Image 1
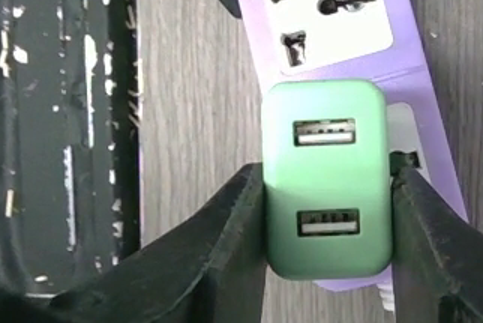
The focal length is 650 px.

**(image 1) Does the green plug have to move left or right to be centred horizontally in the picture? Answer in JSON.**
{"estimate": "left"}

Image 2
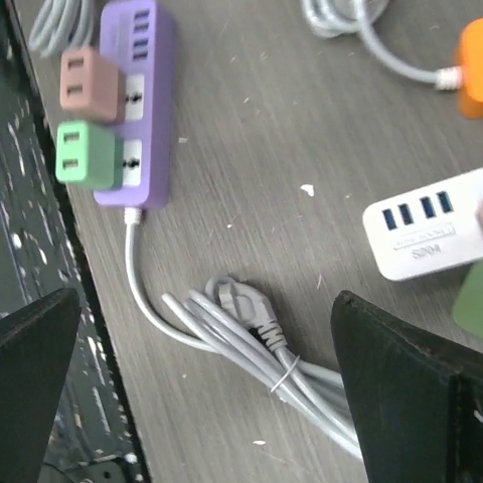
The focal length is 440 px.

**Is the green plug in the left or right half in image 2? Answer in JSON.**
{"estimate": "left"}

